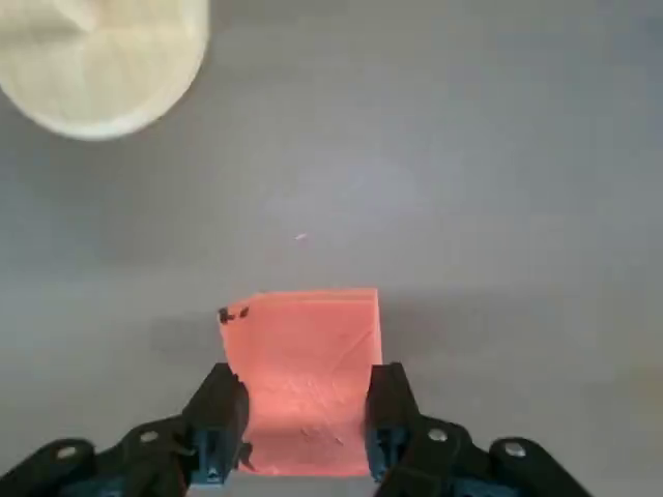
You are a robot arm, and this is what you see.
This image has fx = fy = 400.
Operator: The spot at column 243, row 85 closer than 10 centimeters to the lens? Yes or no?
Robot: no
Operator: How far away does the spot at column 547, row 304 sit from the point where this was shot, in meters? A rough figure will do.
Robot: 0.25 meters
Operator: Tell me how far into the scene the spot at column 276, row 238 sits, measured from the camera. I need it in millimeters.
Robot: 257 millimeters
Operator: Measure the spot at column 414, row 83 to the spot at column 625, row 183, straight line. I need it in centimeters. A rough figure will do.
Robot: 14 centimeters
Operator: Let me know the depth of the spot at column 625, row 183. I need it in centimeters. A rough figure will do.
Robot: 25 centimeters
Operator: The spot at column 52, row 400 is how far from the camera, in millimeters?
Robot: 264 millimeters
